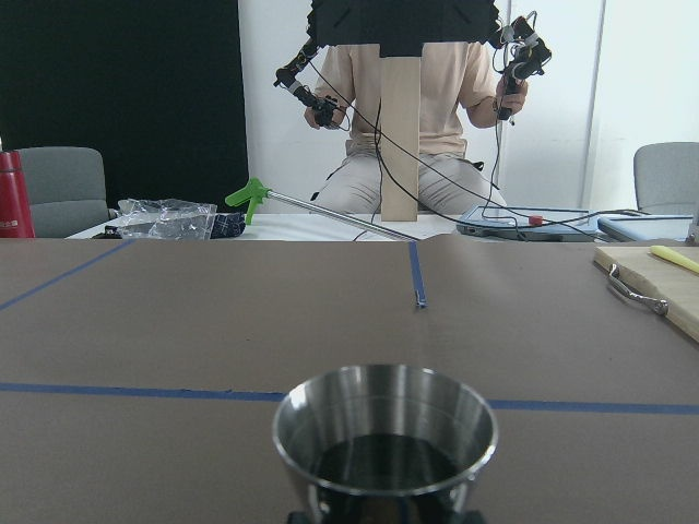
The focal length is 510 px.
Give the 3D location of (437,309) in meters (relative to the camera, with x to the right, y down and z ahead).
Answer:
(0.081, 0.041, 0.471)

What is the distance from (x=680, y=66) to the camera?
2368mm

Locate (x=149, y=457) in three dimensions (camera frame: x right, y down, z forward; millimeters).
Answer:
(-109, 105, 276)

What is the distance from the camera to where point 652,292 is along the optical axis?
47.2 centimetres

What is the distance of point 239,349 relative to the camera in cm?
39.9

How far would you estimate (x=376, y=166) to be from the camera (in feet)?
5.32

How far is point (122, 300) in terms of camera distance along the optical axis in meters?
0.51

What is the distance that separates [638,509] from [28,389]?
14.66 inches

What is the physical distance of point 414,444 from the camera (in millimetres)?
194

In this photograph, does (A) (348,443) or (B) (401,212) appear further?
(B) (401,212)

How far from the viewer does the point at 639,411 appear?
31.0 centimetres

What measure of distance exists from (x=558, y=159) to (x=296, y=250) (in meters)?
2.22

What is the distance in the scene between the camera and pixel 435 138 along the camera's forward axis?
1699 millimetres

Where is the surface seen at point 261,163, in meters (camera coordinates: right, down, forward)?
(-0.446, -0.513, 2.561)

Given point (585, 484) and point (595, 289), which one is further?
point (595, 289)

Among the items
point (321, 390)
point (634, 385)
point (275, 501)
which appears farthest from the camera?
point (634, 385)

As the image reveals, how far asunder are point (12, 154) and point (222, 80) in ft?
5.70

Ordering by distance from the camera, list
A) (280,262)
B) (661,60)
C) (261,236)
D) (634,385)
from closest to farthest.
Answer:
(634,385) → (280,262) → (261,236) → (661,60)

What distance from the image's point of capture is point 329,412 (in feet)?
0.63

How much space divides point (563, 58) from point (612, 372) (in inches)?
95.44

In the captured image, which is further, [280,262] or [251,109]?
[251,109]

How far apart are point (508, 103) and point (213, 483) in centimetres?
129.4

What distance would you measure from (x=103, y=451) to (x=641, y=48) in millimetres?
2783
